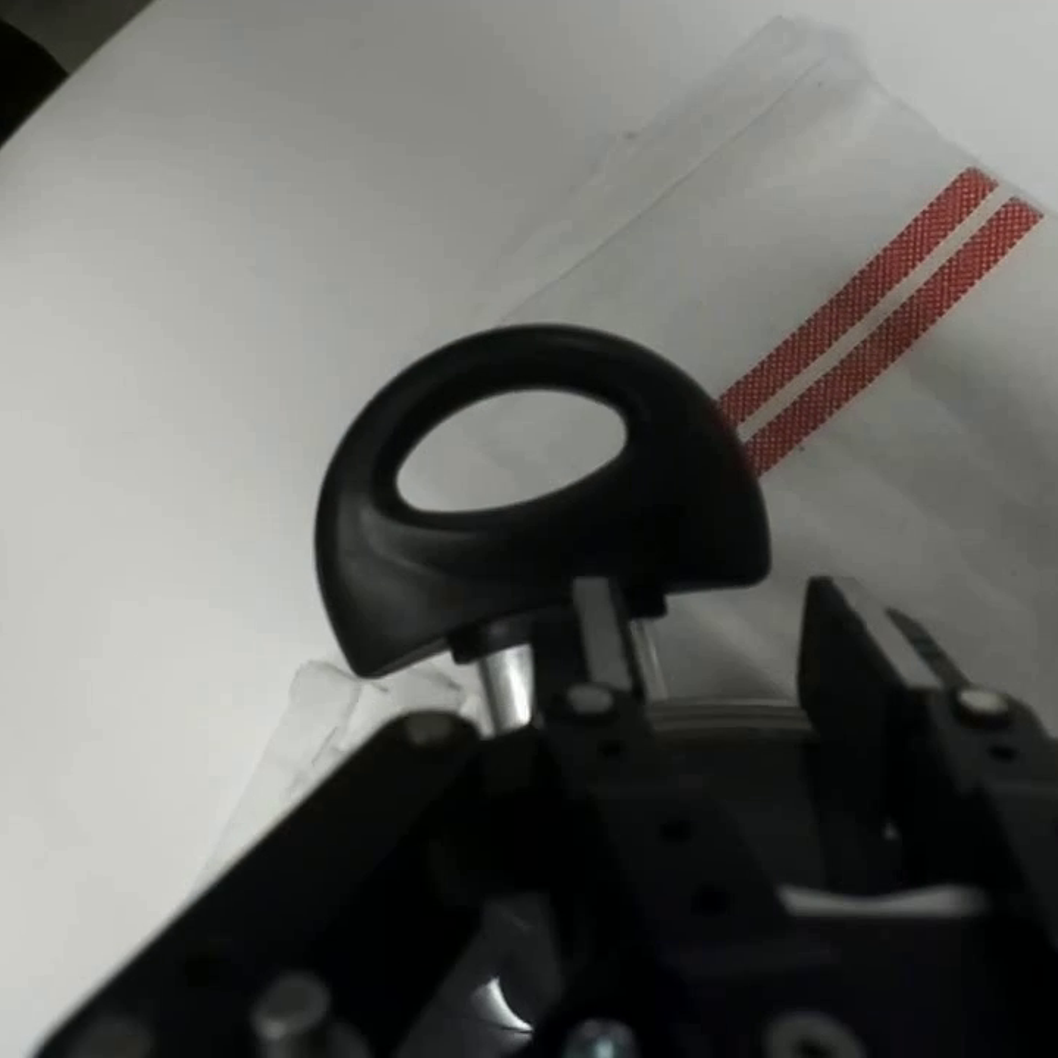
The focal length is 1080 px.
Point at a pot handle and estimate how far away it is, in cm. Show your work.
Location: (544, 567)
Opposite edges: (315, 528), (738, 438)
Span in the image = sqrt((738 - 315)**2 + (528 - 438)**2) = 432 px
Actual span ~ 7.9 cm
Distance = focal length * actual span / span in the image = 1080 * 7.9 / 432 = 19.8 cm
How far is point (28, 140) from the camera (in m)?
0.378
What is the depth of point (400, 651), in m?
0.196
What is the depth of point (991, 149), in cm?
30.7
